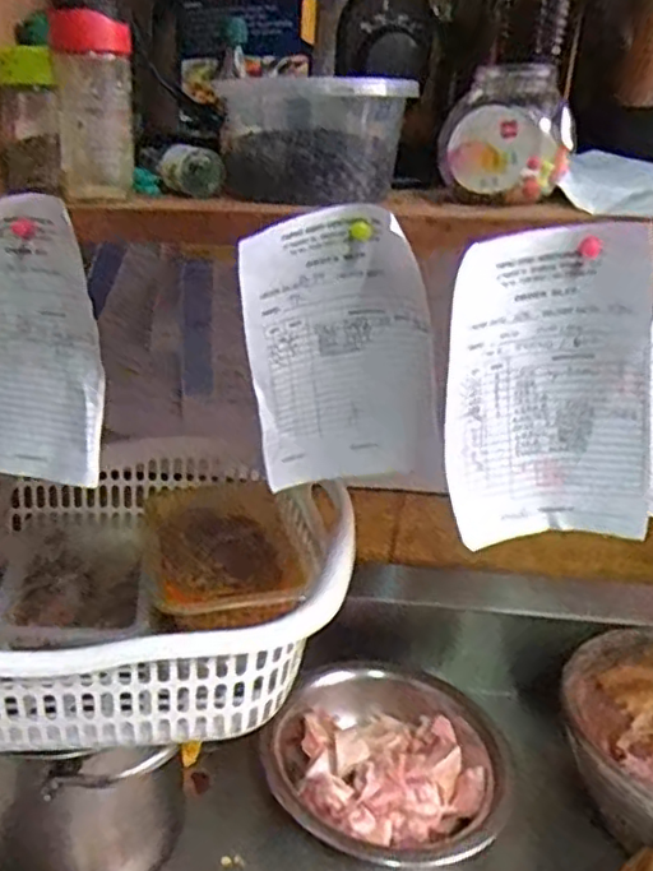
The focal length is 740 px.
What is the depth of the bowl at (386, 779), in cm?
76.2
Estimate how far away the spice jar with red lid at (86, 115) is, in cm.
41.5
